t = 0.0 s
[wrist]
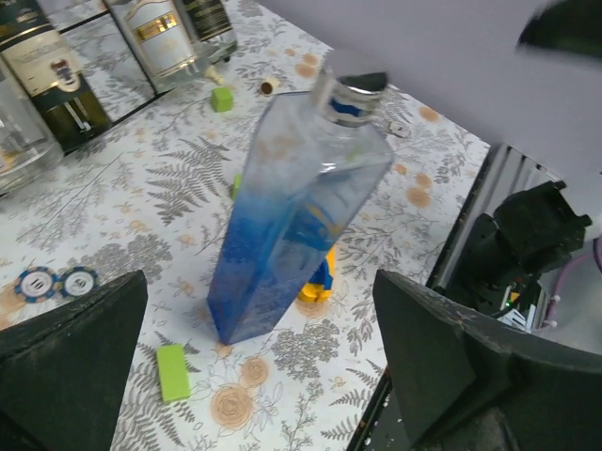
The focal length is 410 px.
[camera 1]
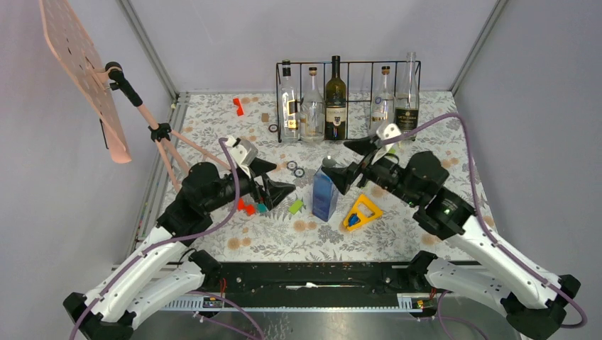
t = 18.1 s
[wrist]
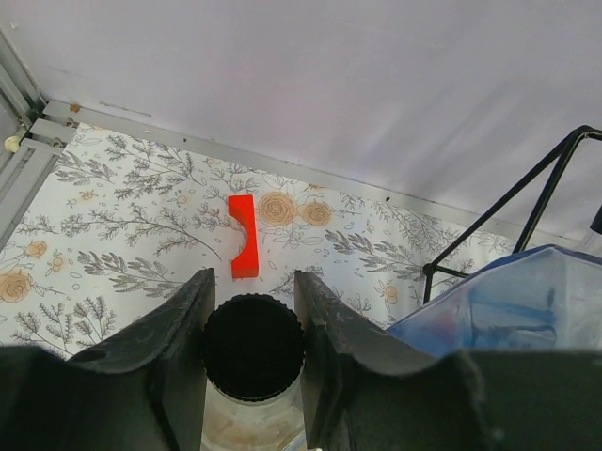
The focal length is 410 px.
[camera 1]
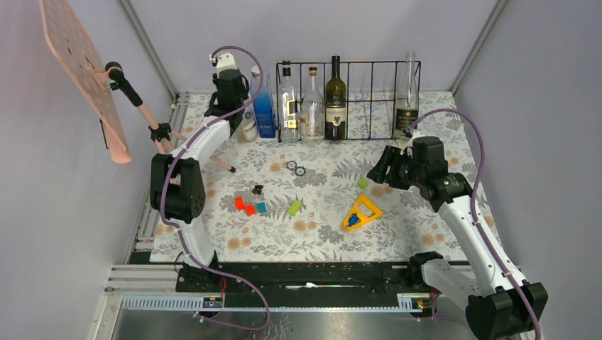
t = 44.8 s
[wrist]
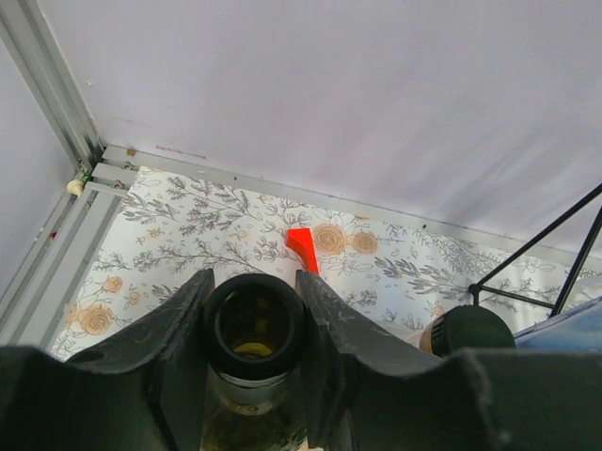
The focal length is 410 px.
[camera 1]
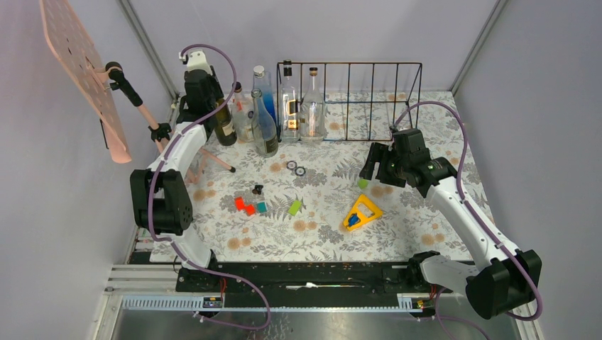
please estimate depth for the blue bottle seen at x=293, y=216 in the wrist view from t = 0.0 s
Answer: The depth is 23.3 centimetres.
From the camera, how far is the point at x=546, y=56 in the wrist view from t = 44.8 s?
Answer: The point at x=546, y=56 in the wrist view from t = 44.8 s sits about 30.5 centimetres away.
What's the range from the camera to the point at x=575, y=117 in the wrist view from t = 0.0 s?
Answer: I'd estimate 70.0 centimetres.
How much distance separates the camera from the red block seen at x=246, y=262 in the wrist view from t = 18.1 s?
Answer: Close to 36.2 centimetres.
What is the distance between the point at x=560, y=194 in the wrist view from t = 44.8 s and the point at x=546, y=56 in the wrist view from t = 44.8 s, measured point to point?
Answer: Just about 17.0 centimetres.
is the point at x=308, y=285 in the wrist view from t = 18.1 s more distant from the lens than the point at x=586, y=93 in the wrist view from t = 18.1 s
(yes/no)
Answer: No
